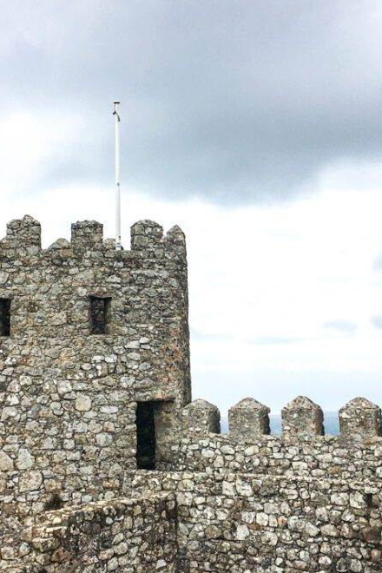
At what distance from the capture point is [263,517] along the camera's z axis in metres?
9.32

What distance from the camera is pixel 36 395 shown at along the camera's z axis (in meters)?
13.3

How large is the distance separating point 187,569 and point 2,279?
256 inches

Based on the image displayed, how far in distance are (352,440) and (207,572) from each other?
3897mm

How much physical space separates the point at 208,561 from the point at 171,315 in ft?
17.1

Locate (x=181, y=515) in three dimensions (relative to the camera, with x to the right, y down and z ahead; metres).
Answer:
(-0.13, 3.01, 9.96)

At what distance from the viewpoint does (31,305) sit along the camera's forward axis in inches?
536

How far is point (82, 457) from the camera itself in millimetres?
13041

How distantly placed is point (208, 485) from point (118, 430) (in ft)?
11.9

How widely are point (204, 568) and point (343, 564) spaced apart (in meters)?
1.88

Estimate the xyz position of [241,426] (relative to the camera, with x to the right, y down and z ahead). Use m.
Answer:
(0.88, 2.45, 13.17)

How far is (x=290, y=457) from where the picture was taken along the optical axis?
12900mm

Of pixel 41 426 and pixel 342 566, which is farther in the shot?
pixel 41 426

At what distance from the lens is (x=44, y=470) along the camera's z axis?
13044 millimetres

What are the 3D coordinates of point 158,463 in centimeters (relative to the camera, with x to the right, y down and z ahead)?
(-59, 318, 1361)

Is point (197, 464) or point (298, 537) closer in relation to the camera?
point (298, 537)

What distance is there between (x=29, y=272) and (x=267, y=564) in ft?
23.0

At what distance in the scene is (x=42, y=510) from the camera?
13.0 metres

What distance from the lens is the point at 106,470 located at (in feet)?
42.9

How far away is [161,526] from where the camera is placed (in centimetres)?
975

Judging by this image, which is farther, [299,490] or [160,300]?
[160,300]
